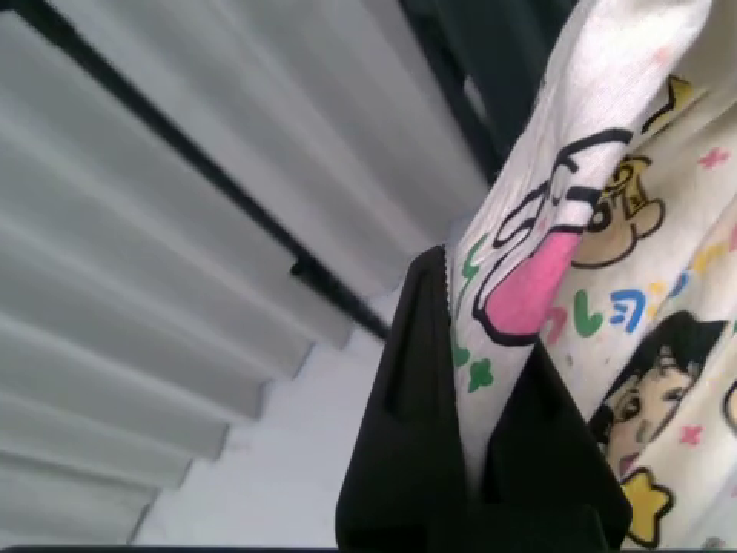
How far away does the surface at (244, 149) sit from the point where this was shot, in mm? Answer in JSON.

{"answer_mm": 1172}

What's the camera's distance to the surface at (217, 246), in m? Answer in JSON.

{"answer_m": 1.273}

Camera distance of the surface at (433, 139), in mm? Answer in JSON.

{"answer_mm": 1353}

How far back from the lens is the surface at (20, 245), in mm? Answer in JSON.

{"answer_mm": 1092}

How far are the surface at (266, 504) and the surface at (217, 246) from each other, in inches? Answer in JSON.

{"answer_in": 28.9}

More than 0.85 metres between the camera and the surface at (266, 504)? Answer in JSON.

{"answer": true}

